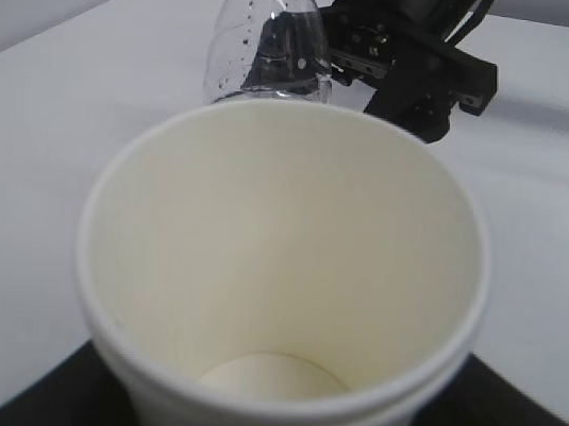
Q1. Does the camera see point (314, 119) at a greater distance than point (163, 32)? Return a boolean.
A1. false

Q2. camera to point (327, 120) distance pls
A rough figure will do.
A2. 108 millimeters

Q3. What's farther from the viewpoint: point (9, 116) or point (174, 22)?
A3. point (174, 22)

